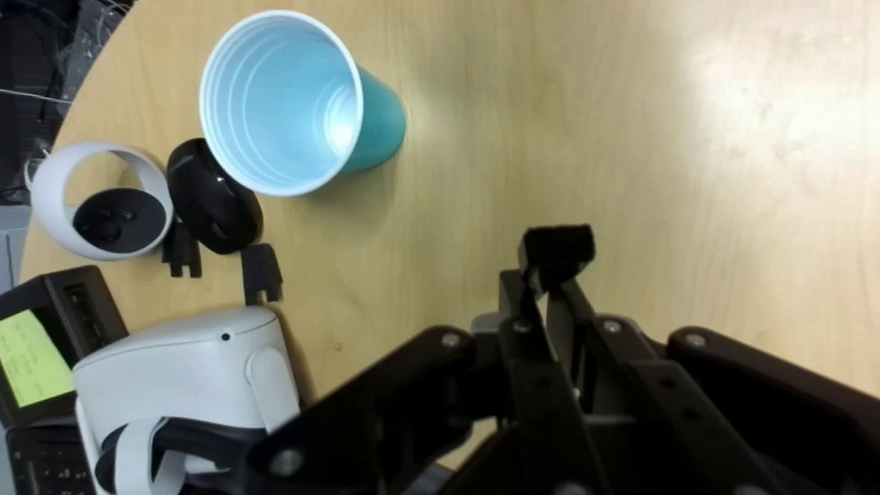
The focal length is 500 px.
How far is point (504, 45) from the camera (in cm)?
35.3
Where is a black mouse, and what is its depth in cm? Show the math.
Pixel: (215, 203)
Opposite edges: (170, 156), (250, 244)
Apparent size = √((250 − 170)² + (244 − 156)²) = 119 px
Real size ≈ 8.9 cm
Depth = focal length × real size ÷ apparent size = 500 × 8.9 ÷ 119 = 37.4 cm
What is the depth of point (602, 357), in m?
0.116
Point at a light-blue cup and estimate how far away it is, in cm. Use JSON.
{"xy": [304, 119], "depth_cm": 34.7}
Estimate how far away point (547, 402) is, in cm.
9.2
